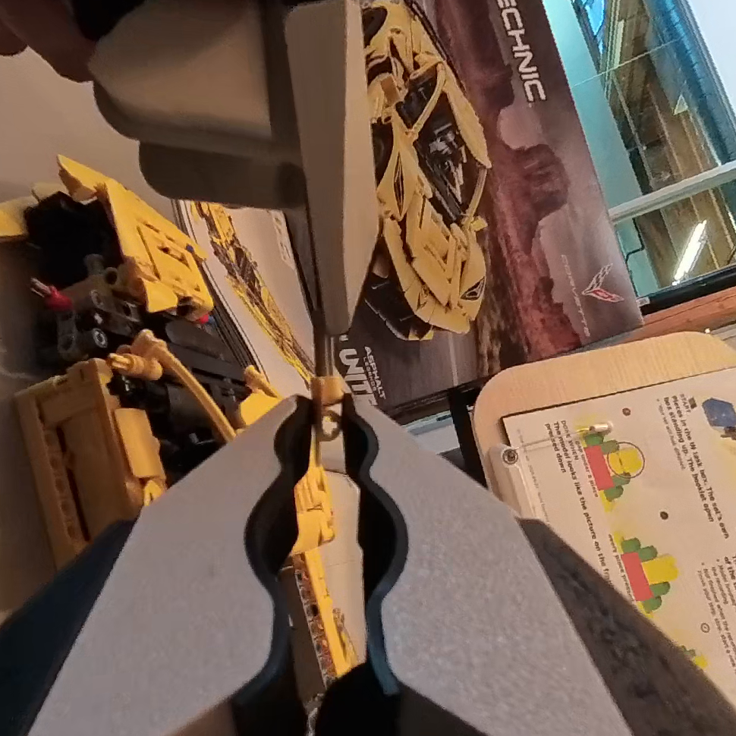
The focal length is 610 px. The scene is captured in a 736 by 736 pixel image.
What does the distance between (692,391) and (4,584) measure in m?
0.510

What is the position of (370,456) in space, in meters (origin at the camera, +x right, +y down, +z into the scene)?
(0.000, 0.017, 0.110)

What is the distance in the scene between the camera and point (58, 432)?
20.4cm

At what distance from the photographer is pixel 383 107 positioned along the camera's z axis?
585mm

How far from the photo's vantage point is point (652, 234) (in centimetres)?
470.6

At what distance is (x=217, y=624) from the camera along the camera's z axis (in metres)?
0.072

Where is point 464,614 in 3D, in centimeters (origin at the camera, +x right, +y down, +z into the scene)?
(1.2, 3.2, 7.6)

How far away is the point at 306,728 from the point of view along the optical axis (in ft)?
0.791

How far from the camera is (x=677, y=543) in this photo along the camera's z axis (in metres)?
0.467

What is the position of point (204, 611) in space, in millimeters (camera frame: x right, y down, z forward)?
(-21, 32, 74)

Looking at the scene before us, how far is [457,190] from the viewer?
56.4cm

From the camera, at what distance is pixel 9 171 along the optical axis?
0.247m

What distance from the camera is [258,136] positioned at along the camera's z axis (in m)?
0.140

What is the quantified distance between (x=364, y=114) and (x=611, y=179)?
16.004 feet

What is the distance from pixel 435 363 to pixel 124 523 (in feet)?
1.547
